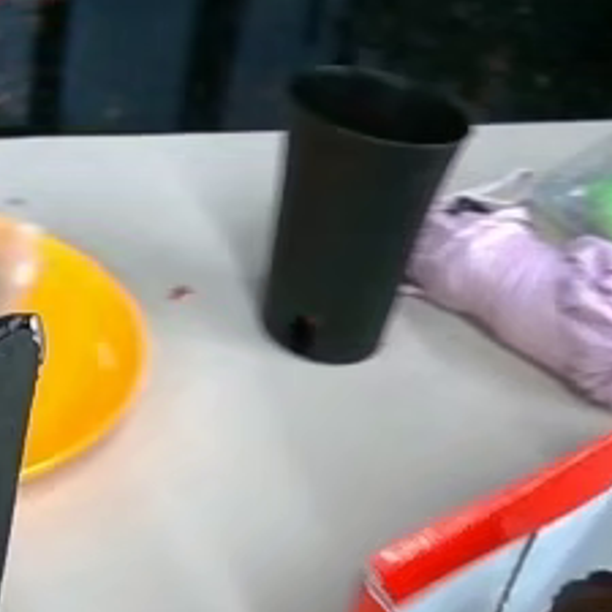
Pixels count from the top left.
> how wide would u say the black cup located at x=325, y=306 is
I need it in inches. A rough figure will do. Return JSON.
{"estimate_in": 2}
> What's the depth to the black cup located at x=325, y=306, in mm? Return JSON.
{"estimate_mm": 455}
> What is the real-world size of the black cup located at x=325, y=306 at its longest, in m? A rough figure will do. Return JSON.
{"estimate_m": 0.12}
